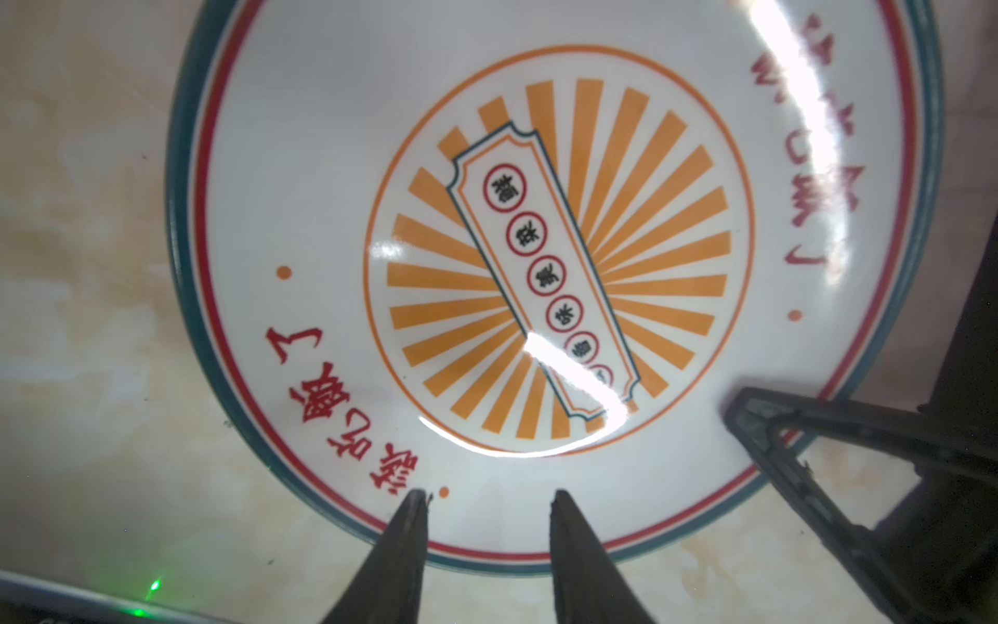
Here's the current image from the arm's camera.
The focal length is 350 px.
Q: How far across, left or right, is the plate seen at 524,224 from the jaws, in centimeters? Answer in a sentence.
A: Measured sideways from the fingers, the position of the plate seen at 524,224 is 1.1 cm to the right.
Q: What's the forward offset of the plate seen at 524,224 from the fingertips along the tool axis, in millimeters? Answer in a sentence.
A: Projected onto the approach axis, the distance from the fingertips to the plate seen at 524,224 comes to 42 mm.
